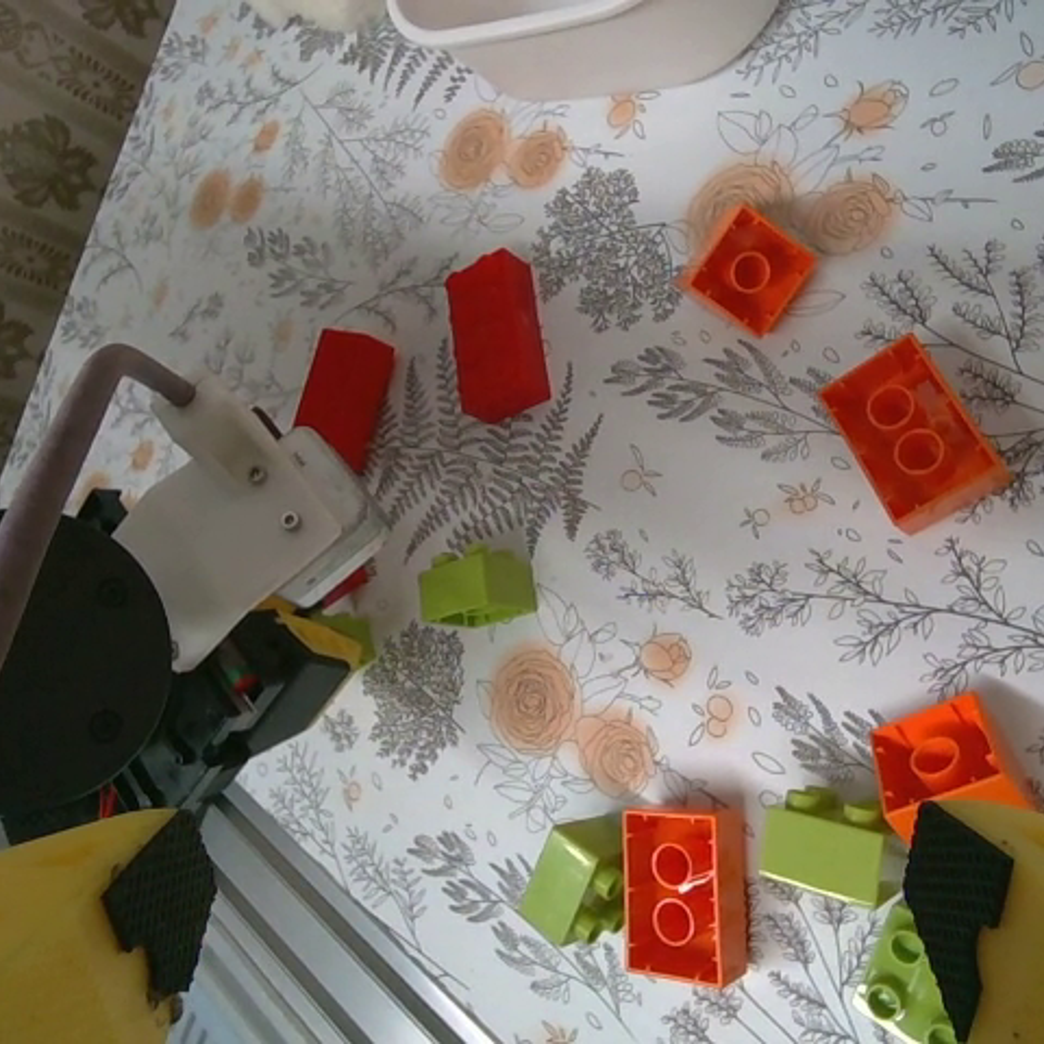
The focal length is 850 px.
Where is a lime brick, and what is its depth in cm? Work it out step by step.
Pixel: (479, 586)
Edge pixels: (421, 589), (534, 582)
Size in pixels = sqrt((534 - 421)^2 + (589 - 582)^2) = 113 px
Actual size: about 4.2 cm
Depth = focal length * actual size / size in pixels = 850 * 4.2 / 113 = 31.6 cm
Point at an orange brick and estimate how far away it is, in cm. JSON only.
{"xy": [684, 895], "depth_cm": 25.3}
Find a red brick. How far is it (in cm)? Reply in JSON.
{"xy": [496, 331], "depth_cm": 33.7}
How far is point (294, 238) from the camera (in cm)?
46.1
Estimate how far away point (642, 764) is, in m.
0.290
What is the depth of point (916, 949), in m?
0.226
